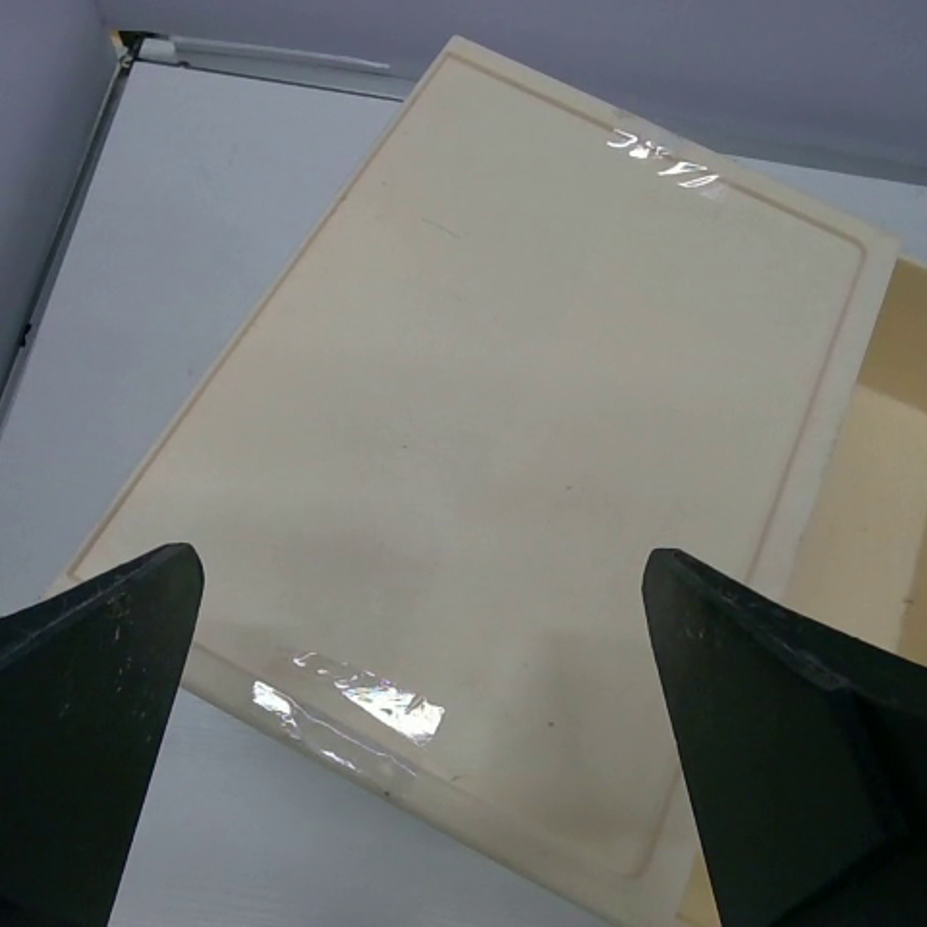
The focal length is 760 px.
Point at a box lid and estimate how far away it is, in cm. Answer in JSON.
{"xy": [559, 348], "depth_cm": 22.1}
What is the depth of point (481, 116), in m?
0.250
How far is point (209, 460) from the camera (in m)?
0.202
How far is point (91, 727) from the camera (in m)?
0.106
